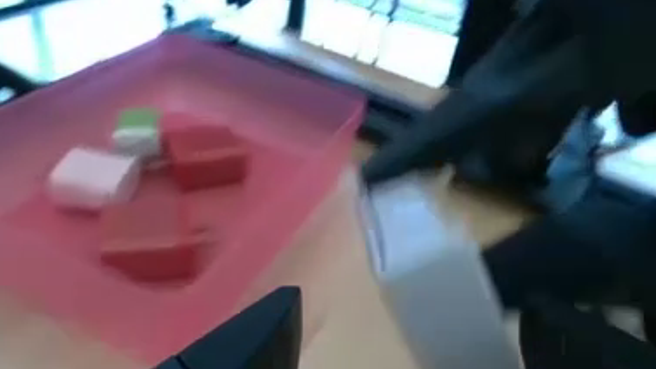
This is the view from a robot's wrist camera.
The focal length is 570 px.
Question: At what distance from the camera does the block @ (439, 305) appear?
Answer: About 8.9 cm from the camera.

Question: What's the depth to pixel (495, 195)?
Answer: Estimated at 48.4 cm.

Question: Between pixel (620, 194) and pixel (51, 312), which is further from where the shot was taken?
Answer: Pixel (620, 194) lies farther out.

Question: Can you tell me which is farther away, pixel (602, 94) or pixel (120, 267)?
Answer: That would be pixel (120, 267).

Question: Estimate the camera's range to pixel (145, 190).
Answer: Around 41.5 cm.

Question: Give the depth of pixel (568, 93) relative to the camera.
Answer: It's roughly 12.2 cm from the lens.

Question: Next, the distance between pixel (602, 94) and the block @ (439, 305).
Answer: That's roughly 6.5 cm.

